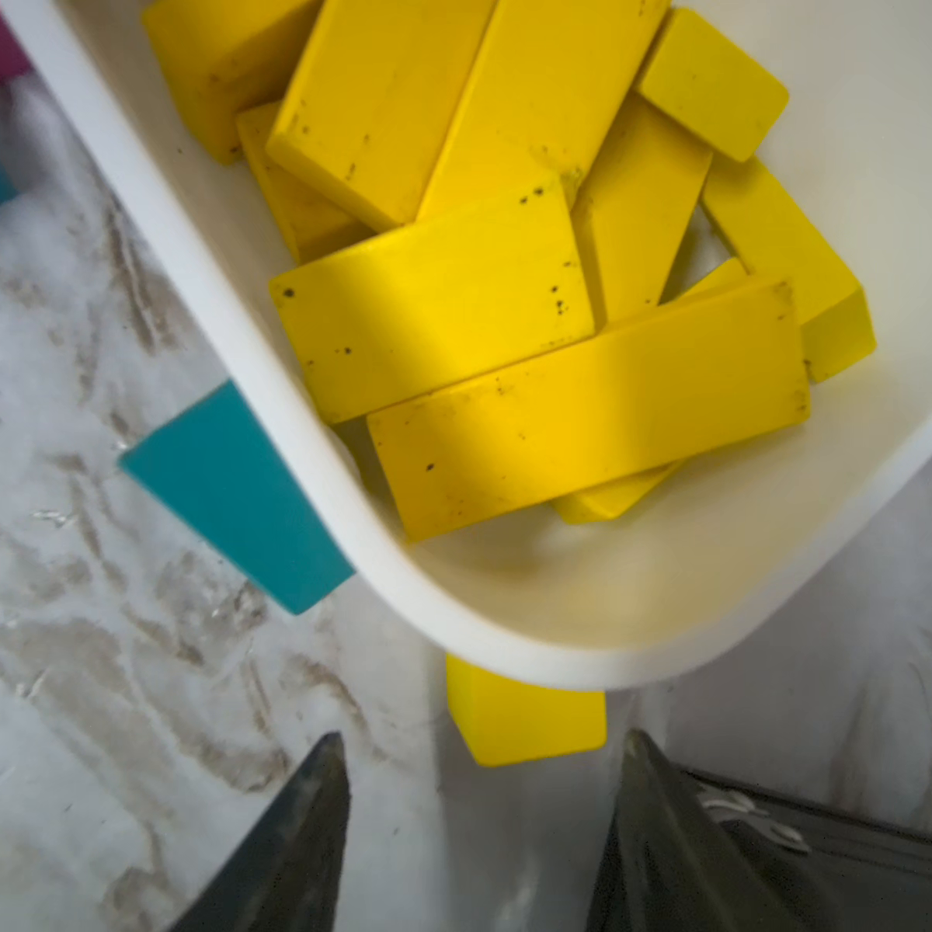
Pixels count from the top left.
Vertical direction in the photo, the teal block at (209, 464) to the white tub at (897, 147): up.
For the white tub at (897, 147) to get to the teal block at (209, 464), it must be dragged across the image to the left.
